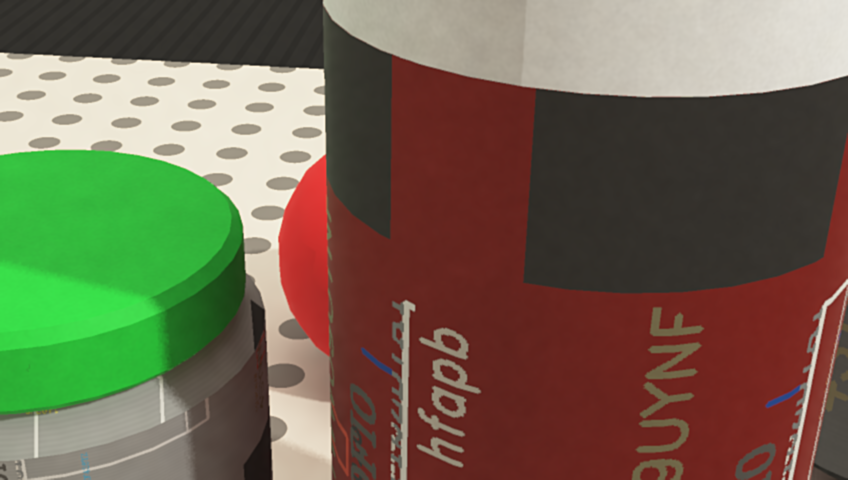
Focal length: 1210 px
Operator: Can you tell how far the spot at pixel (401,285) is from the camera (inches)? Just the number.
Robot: 7.0
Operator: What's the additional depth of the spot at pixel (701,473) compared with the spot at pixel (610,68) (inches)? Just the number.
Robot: 1.2
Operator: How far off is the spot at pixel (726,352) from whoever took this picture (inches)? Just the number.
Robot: 6.7
